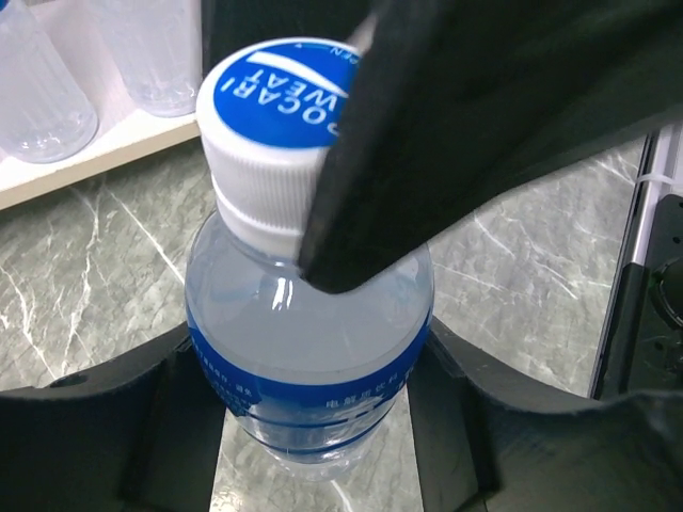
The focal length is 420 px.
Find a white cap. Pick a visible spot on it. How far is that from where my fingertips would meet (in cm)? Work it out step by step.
Where the fingertips would meet: at (323, 308), depth ≈ 14.9 cm
White cap: at (271, 101), depth ≈ 5.7 cm
Forward = object depth - fingertip depth = 5.7 - 14.9 = -9.2 cm
Right of the fingertips ≈ -0.3 cm
Down from the fingertips ≈ -3.9 cm
Straight-line distance = √(forward² + right² + down²) = √((-9.2)² + (-0.3)² + (-3.9)²) = 10.0 cm
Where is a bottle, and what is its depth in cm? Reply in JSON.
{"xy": [310, 365], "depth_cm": 8.2}
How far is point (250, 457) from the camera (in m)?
0.263
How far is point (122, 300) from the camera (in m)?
0.309
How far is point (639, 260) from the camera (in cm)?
33.7
